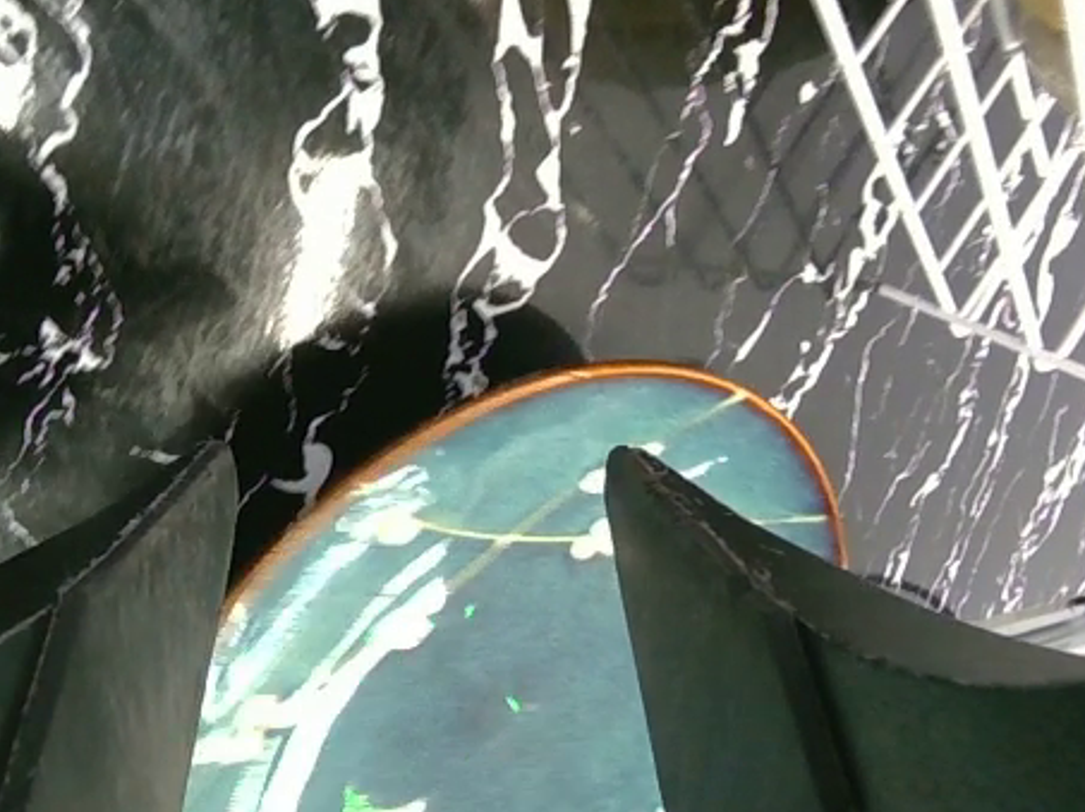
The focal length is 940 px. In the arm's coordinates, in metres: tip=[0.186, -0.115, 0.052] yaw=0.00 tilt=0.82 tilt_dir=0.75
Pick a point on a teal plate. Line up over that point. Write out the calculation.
Teal plate: at (422, 746)
Going straight down, the gripper lands at: (284, 382)
Gap right in the picture ≈ 0.026 m
Gap up in the picture ≈ -0.095 m
Picture right, in the arm's axes = (cos(yaw), sin(yaw)) = (cos(0.00), sin(0.00)) = (1.000, 0.000)
Picture up, in the arm's axes = (-sin(yaw), cos(yaw)) = (0.000, 1.000)
Move = gap right * picture right + gap up * picture up = 0.026 * (1.000, 0.000) + (-0.095) * (0.000, 1.000) = (0.026, -0.095) m
Goal = tip + move = (0.186, -0.115) + (0.026, -0.095) = (0.212, -0.210) m
Length of the move = sqrt(0.026^2 + (-0.095)^2) = 0.098 m
Lined up to begin with (within 0.02 m)? 0.098 >= 0.02, so no
